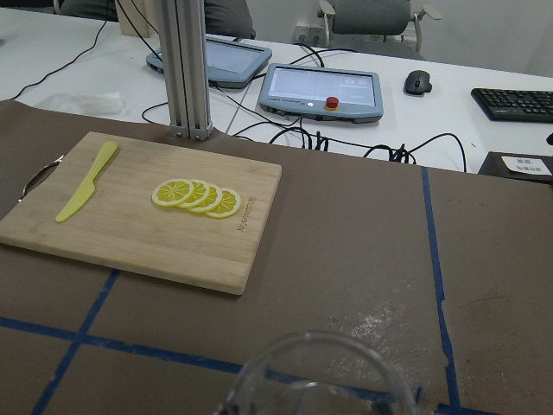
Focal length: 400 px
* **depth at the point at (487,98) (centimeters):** 104.6
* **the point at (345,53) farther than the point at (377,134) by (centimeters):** 31.6
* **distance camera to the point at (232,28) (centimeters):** 131.9
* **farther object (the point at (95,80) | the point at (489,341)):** point at (95,80)
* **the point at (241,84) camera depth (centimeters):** 102.7
